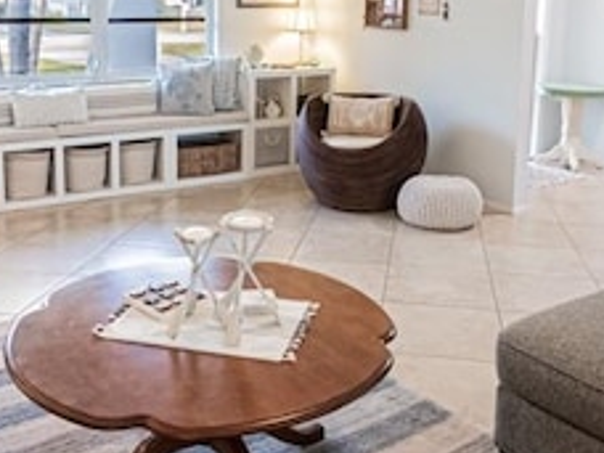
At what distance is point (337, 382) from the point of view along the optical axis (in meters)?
1.81

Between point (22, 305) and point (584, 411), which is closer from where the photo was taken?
point (584, 411)

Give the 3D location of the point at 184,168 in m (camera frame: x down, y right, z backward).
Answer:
(-0.45, -0.86, -5.56)

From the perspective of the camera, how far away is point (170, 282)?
2.35 m

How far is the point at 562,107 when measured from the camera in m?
6.46

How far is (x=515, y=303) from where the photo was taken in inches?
138

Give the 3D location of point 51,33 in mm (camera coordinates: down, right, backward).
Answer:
(-1374, -1759, -5199)

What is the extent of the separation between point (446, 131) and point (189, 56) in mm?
2045

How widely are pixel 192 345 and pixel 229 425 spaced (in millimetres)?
358

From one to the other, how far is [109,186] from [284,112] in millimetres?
1490

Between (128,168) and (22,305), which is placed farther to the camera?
(128,168)

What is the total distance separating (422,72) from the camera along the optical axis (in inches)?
211

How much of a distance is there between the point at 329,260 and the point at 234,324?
6.80 ft

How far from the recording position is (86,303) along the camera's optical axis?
7.25 ft

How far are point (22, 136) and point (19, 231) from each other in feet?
2.27

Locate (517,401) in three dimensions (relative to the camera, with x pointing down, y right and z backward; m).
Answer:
(0.44, 0.57, -2.10)

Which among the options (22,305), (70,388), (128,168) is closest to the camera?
(70,388)

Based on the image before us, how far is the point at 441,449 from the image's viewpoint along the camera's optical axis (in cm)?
240

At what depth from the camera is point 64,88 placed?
16.9 feet

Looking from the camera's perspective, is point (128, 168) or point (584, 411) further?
point (128, 168)

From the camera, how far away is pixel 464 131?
515 centimetres

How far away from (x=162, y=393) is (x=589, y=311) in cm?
116

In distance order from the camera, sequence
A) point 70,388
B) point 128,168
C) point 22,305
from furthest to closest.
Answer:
1. point 128,168
2. point 22,305
3. point 70,388
